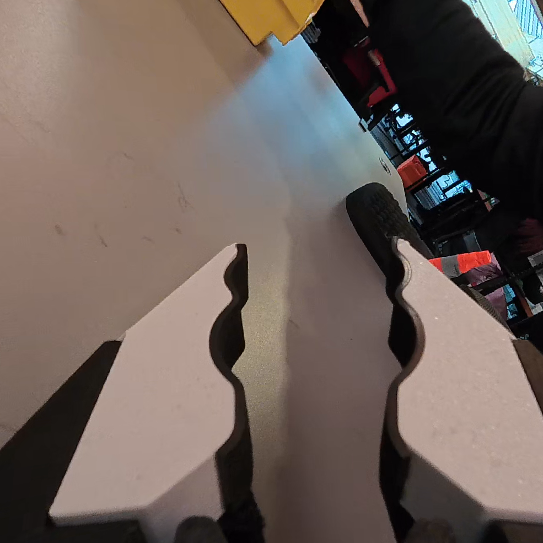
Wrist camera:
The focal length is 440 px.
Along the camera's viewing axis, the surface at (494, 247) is 2567 millimeters out.
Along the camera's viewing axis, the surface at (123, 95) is 249 millimeters out.
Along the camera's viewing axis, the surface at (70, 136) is 202 millimeters out.
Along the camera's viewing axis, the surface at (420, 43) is 474 millimeters out.
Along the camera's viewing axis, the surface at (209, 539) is 57 millimeters out.
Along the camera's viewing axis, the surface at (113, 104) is 238 millimeters out.
